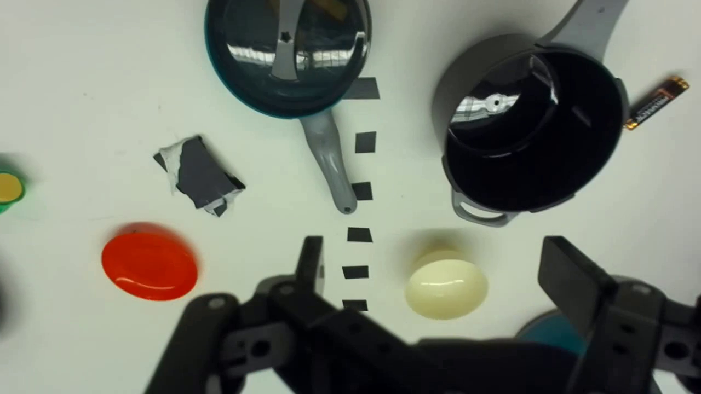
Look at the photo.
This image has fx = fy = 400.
**The pale yellow bowl is how far from the camera?**
429 mm

**Can I get the width of the red plate?**
96 mm

**Where in the image do you see a battery, and how far from the camera (in millimeters)?**
(x=657, y=103), 317 mm

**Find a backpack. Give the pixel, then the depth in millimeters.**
not in view

